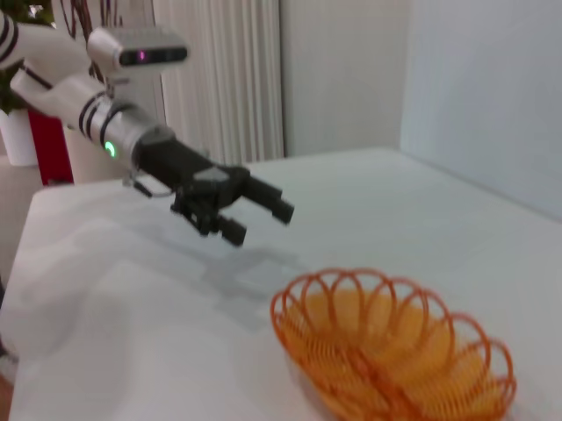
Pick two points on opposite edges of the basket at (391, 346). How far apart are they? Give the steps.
Real size: about 13.8 cm
Edges: (282, 345), (504, 345)
Size in the image = 504 - 282 = 222 px
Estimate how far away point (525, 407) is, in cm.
34.2
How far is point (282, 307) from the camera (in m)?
0.399
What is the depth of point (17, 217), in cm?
243.9
